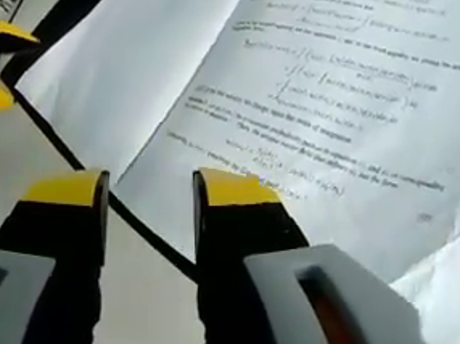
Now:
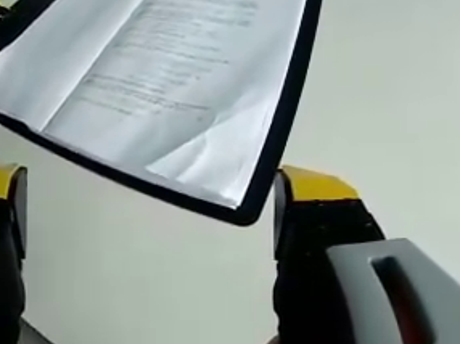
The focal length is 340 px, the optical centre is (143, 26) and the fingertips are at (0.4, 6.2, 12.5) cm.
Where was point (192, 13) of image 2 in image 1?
out of view
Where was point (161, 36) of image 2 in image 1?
[329, 6]
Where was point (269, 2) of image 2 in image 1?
out of view
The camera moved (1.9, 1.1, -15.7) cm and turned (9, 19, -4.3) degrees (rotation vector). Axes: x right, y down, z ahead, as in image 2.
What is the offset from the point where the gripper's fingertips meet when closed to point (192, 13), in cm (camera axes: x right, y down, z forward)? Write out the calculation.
In image 1: out of view, so can't triangulate
Depth by eye: about 34.7 cm
Right of the camera = (x - centre x) * depth / focal length = (192 - 143) * 34.7 / 340 = 5.0 cm
Down from the camera = (y - centre y) * depth / focal length = (13 - 26) * 34.7 / 340 = -1.3 cm
From the fingertips = (right, down, depth) - fingertips = (5.0, -1.3, 34.7) - (0.4, 6.2, 12.5) = (4.6, -7.5, 22.2) cm
Between the fingers? no
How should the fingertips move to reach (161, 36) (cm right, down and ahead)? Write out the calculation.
In image 1: (329, 6)
Lens distortion: too large to triangulate
Depth by eye: about 33.4 cm
Right of the camera = (x - centre x) * depth / focal length = (161 - 143) * 33.4 / 340 = 1.8 cm
Down from the camera = (y - centre y) * depth / focal length = (36 - 26) * 33.4 / 340 = 1.0 cm
From the fingertips = (right, down, depth) - fingertips = (1.8, 1.0, 33.4) - (0.4, 6.2, 12.5) = (1.4, -5.2, 20.9) cm
Between the fingers? no
